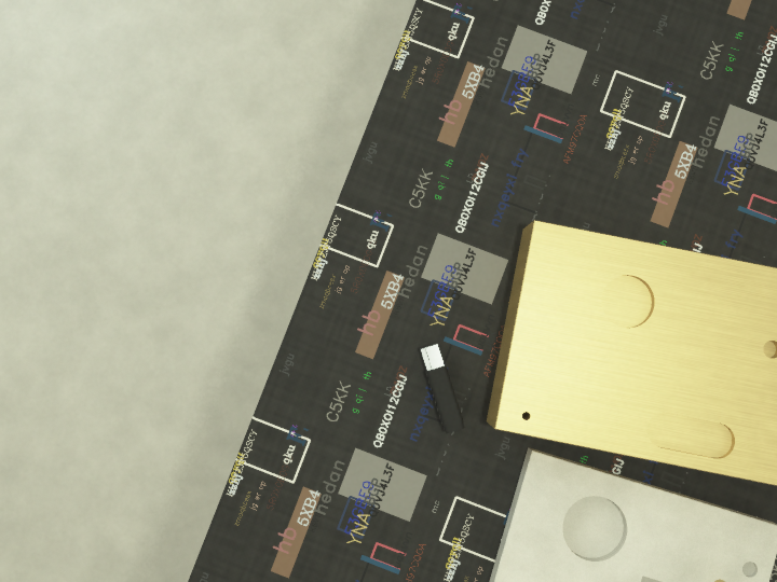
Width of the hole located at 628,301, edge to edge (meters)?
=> 0.032
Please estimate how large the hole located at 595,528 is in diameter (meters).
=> 0.041
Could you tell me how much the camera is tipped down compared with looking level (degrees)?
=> 87
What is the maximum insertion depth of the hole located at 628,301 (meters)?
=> 0.005
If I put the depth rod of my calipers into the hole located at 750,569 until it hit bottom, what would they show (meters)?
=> 0.003
